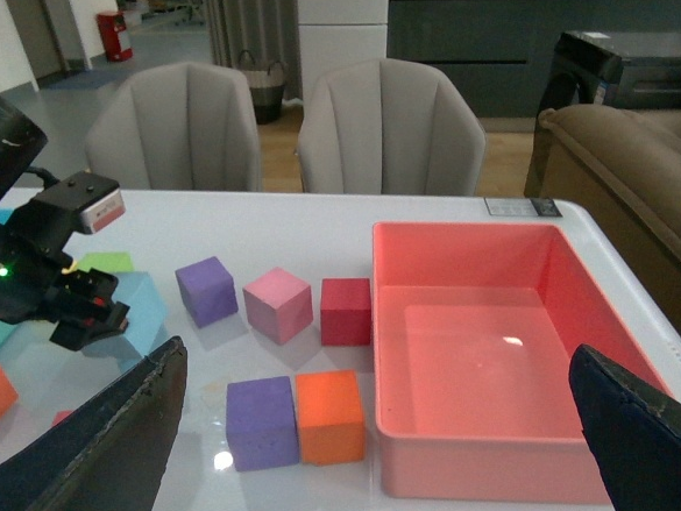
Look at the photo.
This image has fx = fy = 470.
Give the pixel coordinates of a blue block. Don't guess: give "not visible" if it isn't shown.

column 146, row 302

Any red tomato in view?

no

